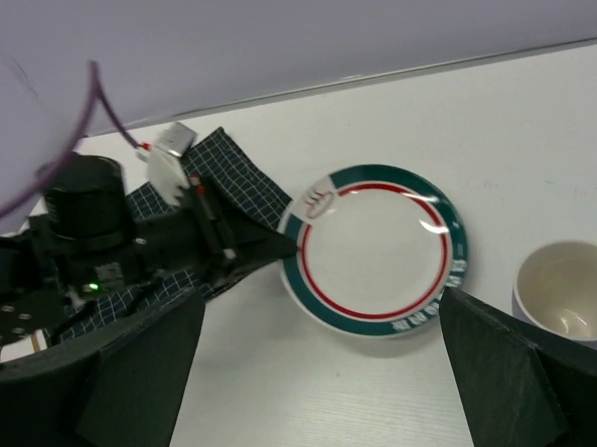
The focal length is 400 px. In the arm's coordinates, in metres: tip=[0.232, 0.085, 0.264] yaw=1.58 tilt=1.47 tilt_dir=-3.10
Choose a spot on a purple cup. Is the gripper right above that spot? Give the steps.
Purple cup: at (575, 292)
Where the gripper would land: (416, 422)
Offset right in the image ≈ 0.151 m
Offset up in the image ≈ 0.086 m
Image right, in the arm's axes = (cos(yaw), sin(yaw)) = (cos(1.58), sin(1.58)) = (-0.009, 1.000)
Image up, in the arm's axes = (-sin(yaw), cos(yaw)) = (-1.000, -0.009)
Move = offset right · image right + offset up · image up = 0.151 · (-0.009, 1.000) + 0.086 · (-1.000, -0.009) = (-0.087, 0.150) m
Target = tip + move = (0.232, 0.085) + (-0.087, 0.150) = (0.145, 0.235) m
Length of the move = √((-0.087)² + 0.150²) = 0.173 m
Lined up (within 0.02 m)? 0.173 ≥ 0.02, so no
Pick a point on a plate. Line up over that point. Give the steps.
Plate: at (374, 249)
Where the gripper would land: (416, 422)
Offset right in the image ≈ -0.017 m
Offset up in the image ≈ 0.168 m
Image right, in the arm's axes = (cos(yaw), sin(yaw)) = (cos(1.58), sin(1.58)) = (-0.009, 1.000)
Image up, in the arm's axes = (-sin(yaw), cos(yaw)) = (-1.000, -0.009)
Move = offset right · image right + offset up · image up = -0.017 · (-0.009, 1.000) + 0.168 · (-1.000, -0.009) = (-0.168, -0.019) m
Target = tip + move = (0.232, 0.085) + (-0.168, -0.019) = (0.064, 0.066) m
Length of the move = √((-0.168)² + (-0.019)²) = 0.169 m
Lined up to begin with (within 0.02 m)? 0.169 ≥ 0.02, so no
